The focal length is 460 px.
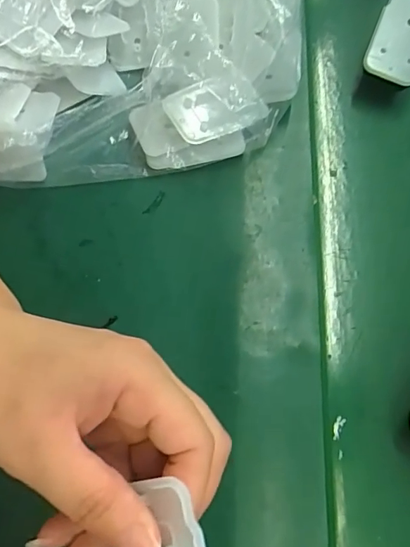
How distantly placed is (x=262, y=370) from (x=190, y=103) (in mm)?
181

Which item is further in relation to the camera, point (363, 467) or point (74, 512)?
point (363, 467)

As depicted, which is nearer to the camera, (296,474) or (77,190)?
(296,474)

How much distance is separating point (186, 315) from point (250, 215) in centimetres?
7.9

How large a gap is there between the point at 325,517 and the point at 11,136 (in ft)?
0.914

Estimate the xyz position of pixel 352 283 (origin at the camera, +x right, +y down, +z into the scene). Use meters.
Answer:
(0.096, 0.007, 0.301)

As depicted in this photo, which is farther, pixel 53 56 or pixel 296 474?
pixel 53 56

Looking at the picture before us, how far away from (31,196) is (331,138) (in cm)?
21.3

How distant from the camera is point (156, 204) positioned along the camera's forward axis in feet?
1.018

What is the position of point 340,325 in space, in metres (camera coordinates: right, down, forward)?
(0.085, 0.032, 0.291)

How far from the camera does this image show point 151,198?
312 mm

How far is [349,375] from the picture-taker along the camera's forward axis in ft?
0.908

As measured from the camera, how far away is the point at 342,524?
0.821 feet

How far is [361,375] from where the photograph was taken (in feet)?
0.909

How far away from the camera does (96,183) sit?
0.316 meters

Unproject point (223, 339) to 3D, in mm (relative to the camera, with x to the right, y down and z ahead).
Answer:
(11, 40, 279)

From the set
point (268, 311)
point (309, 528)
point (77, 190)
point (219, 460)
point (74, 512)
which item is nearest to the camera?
point (74, 512)

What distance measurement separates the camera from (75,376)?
0.159 metres

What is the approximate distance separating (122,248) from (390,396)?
0.613ft

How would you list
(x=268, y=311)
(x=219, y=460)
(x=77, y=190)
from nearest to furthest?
(x=219, y=460) < (x=268, y=311) < (x=77, y=190)

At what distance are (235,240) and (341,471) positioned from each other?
14.8 centimetres

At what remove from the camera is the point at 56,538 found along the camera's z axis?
0.177m

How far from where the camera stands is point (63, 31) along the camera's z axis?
12.08 inches
